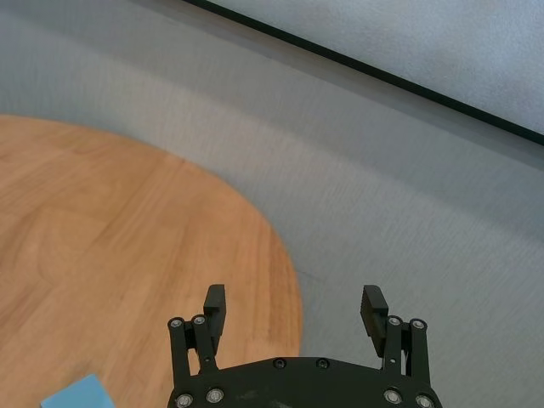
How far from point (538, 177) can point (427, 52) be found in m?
0.238

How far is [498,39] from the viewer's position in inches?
15.60

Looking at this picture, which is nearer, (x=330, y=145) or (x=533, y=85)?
(x=533, y=85)

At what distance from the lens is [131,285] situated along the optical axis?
32.0 centimetres

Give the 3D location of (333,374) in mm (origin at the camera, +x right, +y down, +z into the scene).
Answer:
(19, 52, 103)

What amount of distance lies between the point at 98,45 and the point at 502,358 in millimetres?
887

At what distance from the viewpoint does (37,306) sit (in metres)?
0.270

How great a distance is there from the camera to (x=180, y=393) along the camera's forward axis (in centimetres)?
9.9

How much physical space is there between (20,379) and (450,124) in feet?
1.760

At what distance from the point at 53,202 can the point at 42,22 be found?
379 mm

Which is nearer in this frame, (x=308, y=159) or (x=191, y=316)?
(x=191, y=316)

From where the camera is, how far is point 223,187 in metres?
0.554

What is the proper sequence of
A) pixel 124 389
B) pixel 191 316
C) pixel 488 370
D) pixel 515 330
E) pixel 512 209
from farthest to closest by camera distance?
pixel 488 370 > pixel 515 330 > pixel 512 209 > pixel 191 316 > pixel 124 389

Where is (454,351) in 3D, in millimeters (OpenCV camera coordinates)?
(337, 269, 613)

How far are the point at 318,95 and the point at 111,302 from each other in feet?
1.258

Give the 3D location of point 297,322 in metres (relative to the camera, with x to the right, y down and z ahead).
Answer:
(0.027, 0.122, 0.350)

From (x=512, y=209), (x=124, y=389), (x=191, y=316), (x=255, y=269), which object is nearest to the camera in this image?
(x=124, y=389)

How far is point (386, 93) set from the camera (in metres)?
0.472

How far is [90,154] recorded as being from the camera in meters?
0.504

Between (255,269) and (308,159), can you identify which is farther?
(308,159)

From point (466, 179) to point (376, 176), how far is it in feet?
0.416

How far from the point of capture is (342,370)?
10.4cm

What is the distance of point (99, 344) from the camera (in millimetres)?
260
